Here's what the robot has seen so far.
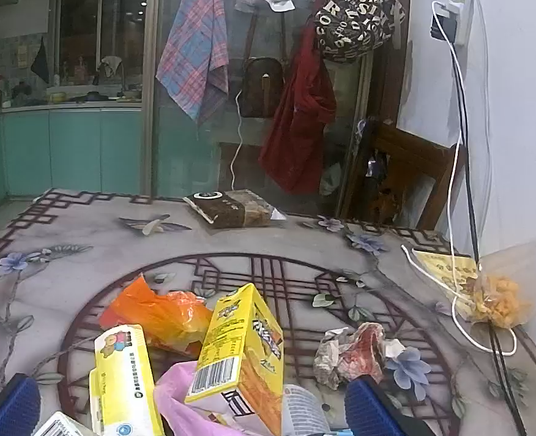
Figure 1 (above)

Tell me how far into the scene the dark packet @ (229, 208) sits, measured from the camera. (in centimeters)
about 64.9cm
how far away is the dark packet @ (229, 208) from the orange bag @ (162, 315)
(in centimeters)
about 35.7cm
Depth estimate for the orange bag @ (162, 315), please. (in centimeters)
about 30.8cm
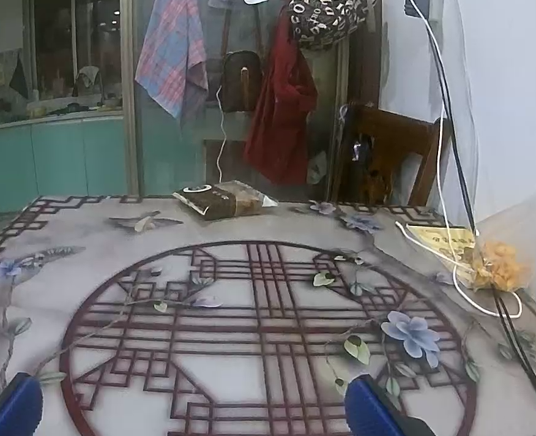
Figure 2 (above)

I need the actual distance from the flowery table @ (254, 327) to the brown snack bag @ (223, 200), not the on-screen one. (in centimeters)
about 30.4cm
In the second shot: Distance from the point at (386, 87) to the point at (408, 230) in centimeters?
about 59.9cm
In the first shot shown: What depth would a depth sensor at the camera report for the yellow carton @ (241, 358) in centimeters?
about 21.1cm
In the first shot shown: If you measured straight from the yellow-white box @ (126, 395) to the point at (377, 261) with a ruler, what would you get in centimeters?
about 49.9cm
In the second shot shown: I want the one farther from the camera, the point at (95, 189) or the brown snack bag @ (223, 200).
the point at (95, 189)
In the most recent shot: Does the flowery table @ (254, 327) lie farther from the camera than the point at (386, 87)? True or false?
false
